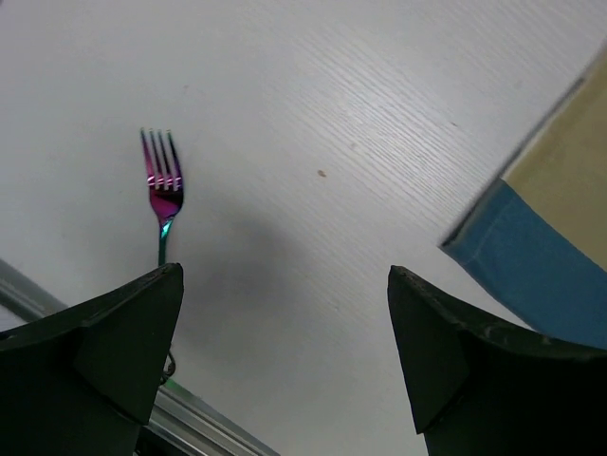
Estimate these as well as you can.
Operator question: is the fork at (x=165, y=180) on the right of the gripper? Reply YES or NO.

NO

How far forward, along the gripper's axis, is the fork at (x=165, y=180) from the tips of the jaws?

Approx. 123 millimeters.

